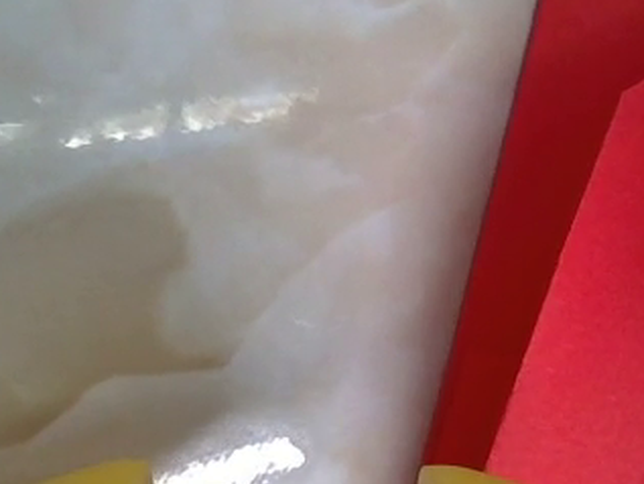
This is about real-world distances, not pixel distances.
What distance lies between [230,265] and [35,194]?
0.089 feet

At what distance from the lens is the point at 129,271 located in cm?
9.7

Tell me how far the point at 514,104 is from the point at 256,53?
0.05m

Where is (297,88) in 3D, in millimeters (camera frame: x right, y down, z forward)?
(-3, -21, 106)

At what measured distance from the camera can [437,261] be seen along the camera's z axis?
12.5 cm

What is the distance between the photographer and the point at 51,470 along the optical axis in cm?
9.4

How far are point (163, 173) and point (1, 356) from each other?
2.8 cm

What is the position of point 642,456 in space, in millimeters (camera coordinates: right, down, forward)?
(49, 33, 125)

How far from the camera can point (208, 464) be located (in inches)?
4.20

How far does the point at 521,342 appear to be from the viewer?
4.87 inches

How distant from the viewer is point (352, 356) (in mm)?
118

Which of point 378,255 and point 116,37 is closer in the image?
point 116,37

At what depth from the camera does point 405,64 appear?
116 mm

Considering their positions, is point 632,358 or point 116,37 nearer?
point 116,37

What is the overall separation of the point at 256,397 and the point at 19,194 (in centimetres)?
4.2

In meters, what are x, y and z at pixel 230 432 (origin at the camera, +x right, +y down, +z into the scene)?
(-0.012, 0.025, 0.108)

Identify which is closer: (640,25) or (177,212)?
(177,212)

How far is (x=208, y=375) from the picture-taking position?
0.10 metres

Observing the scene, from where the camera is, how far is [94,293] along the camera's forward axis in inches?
3.71

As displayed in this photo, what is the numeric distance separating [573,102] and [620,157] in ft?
0.05

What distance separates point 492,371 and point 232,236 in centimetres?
4.8
